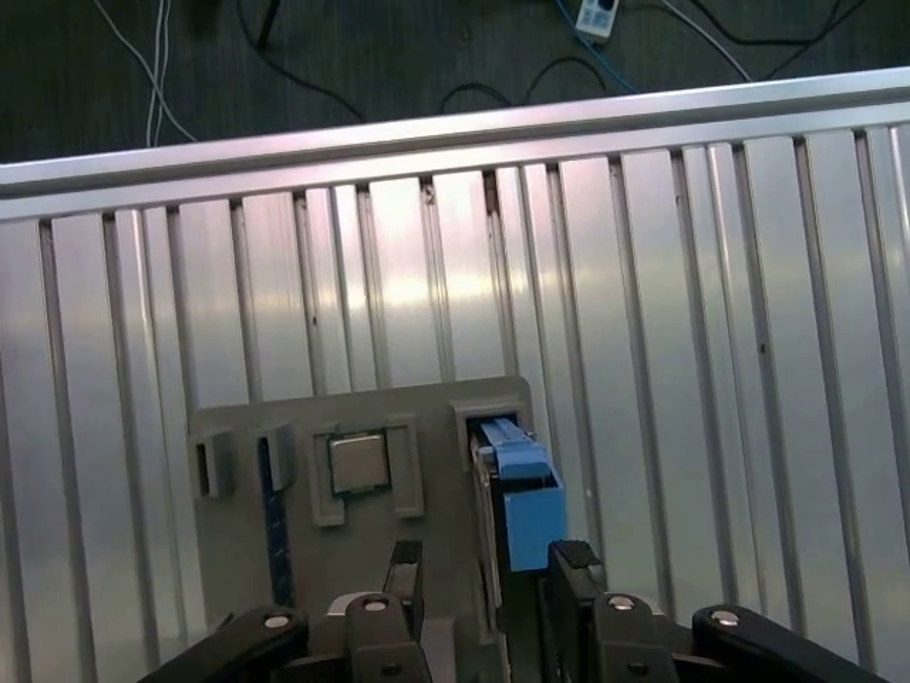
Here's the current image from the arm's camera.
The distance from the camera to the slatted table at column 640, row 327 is fourteen inches.
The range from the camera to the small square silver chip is thirteen inches.
